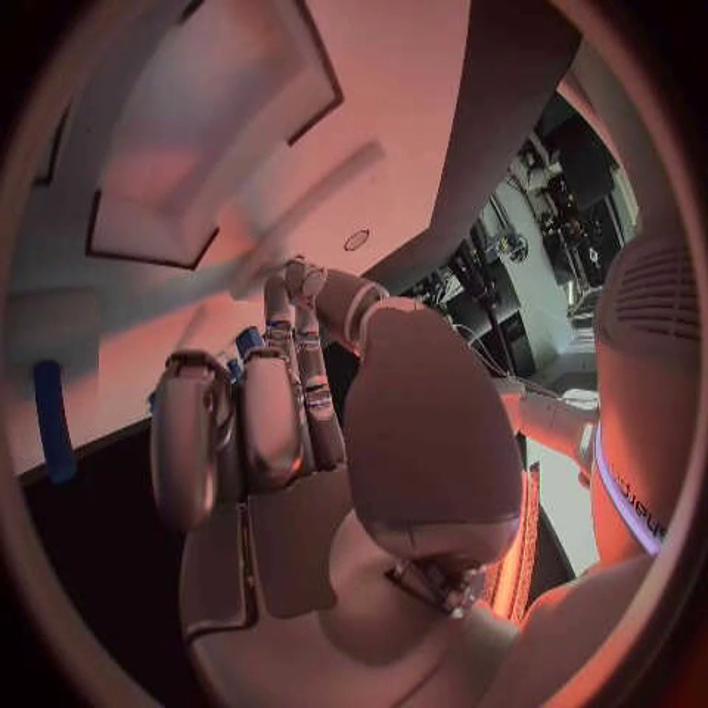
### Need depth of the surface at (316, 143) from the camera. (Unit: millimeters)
61 mm.

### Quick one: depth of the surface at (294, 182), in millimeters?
73 mm.

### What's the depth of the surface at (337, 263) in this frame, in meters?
0.166 m.

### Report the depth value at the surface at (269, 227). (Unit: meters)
0.087 m.

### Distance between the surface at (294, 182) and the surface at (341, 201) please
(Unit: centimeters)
3.5 cm.

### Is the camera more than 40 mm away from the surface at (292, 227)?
Yep.

